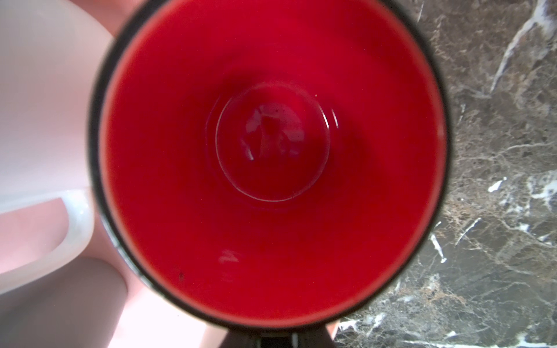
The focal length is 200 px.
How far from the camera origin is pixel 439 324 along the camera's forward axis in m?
0.183

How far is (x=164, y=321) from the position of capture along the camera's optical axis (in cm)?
16.3

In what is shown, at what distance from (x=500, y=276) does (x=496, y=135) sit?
121 mm

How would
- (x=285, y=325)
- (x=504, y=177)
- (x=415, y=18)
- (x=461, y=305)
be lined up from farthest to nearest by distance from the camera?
(x=461, y=305)
(x=504, y=177)
(x=415, y=18)
(x=285, y=325)

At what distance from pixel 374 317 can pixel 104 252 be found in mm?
229

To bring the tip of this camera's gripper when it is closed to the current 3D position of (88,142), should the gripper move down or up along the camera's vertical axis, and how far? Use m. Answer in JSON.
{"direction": "up", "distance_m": 0.057}

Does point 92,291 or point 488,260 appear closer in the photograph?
point 92,291

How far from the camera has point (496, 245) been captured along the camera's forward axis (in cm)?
16.4

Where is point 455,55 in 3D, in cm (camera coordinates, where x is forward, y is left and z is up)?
(12.7, -11.5, 7.1)

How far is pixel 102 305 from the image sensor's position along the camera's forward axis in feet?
0.420

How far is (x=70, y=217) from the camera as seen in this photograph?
0.123 m

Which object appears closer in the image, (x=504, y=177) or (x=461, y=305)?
(x=504, y=177)

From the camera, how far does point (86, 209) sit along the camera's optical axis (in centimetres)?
12.6

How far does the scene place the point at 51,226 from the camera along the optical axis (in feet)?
0.450

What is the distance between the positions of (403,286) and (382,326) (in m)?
0.043

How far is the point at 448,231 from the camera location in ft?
0.520

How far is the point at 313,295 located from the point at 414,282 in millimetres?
160

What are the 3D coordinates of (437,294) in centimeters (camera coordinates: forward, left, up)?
(17.4, -14.2, -10.2)

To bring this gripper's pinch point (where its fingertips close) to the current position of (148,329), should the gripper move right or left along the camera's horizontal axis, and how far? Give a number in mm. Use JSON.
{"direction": "left", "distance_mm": 109}

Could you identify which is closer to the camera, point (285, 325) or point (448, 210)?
point (285, 325)

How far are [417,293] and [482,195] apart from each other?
9.3 cm

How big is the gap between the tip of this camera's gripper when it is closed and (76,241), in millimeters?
125

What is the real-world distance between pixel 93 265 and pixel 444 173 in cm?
20.8

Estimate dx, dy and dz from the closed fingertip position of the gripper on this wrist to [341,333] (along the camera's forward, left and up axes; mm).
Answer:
(85, -59, -88)

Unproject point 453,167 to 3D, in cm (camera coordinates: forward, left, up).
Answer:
(14.5, -13.1, 0.4)

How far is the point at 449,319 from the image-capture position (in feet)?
0.597

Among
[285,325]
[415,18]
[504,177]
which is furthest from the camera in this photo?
[504,177]
